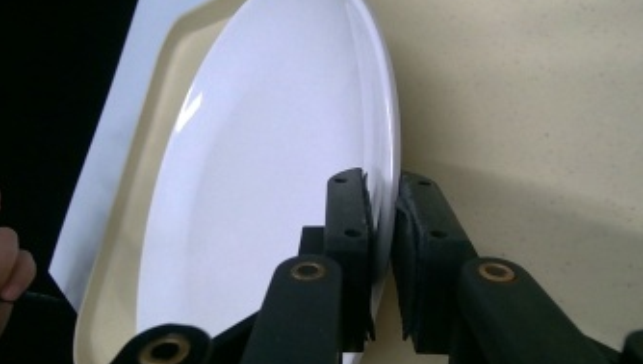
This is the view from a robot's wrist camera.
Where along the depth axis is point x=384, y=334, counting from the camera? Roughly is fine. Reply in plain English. The depth is 129 millimetres.
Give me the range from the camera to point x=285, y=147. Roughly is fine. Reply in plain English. The depth is 189 millimetres.
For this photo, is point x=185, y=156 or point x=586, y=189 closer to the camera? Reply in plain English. That would be point x=586, y=189.
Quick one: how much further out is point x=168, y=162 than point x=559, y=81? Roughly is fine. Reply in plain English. Just about 148 millimetres.
